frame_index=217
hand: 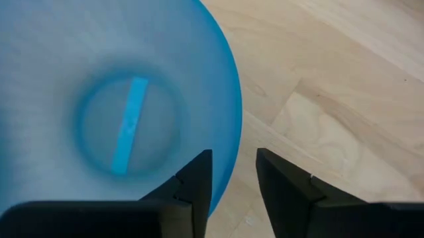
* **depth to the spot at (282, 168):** 8.0 cm
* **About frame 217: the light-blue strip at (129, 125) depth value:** 16.4 cm
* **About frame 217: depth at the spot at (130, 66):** 16.1 cm
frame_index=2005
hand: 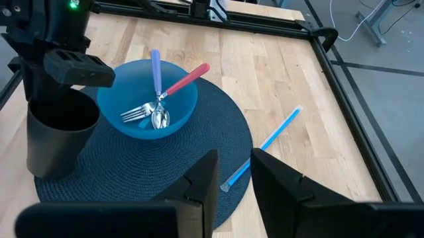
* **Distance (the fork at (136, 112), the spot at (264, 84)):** 31.5 cm
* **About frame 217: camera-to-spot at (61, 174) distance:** 15.2 cm
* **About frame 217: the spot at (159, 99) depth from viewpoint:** 16.3 cm
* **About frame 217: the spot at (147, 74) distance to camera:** 16.2 cm
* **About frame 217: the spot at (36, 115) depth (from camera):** 15.2 cm
